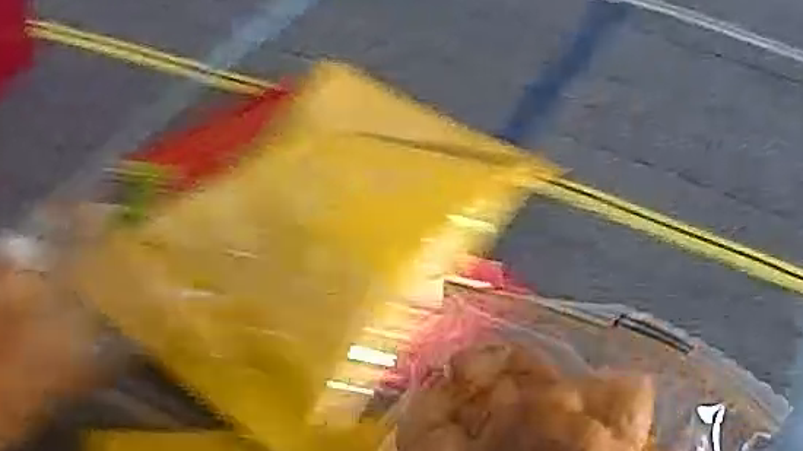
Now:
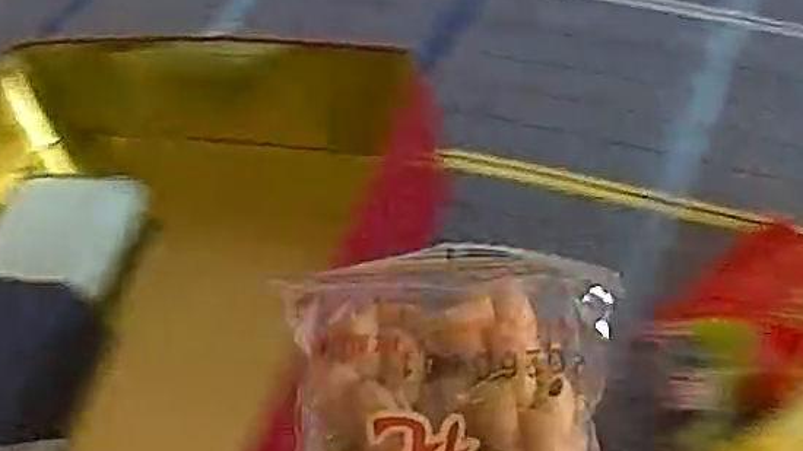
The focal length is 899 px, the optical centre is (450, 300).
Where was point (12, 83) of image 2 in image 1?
out of view
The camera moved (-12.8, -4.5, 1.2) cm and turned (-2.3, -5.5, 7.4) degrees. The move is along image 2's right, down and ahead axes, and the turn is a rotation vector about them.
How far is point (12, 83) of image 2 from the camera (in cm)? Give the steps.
In image 1: out of view, so can't triangulate
Depth: about 30.1 cm
